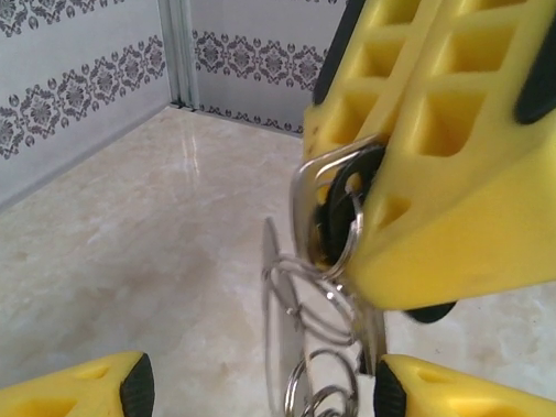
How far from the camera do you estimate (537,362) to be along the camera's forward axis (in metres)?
0.357

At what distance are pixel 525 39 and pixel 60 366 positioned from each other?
0.383 m

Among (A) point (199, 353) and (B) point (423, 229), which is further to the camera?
(A) point (199, 353)

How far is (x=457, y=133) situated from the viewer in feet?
0.233

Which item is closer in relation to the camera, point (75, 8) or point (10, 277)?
point (10, 277)

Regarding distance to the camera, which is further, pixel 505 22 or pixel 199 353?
pixel 199 353

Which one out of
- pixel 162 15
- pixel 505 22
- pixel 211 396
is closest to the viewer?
pixel 505 22

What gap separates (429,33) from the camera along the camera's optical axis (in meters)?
0.075

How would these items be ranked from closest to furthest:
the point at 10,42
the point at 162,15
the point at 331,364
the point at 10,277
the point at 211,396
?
1. the point at 211,396
2. the point at 331,364
3. the point at 10,277
4. the point at 10,42
5. the point at 162,15

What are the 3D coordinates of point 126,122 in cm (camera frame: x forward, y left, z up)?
(70.4, 25.0, 14.1)

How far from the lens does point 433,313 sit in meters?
0.094

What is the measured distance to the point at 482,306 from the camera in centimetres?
40.2

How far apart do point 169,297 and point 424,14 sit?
36.8 cm

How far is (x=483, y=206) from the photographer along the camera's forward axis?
0.203 ft

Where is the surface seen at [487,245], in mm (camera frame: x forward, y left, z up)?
(67, -32, -6)

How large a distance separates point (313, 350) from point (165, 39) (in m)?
0.594

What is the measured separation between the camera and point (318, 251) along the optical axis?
7.6 cm

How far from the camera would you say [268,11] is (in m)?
0.662

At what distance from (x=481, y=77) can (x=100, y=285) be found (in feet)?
1.356

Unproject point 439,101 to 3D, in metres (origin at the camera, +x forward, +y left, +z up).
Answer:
(0.070, -0.026, 0.017)

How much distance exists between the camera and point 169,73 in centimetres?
76.8

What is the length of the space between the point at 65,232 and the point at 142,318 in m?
0.163
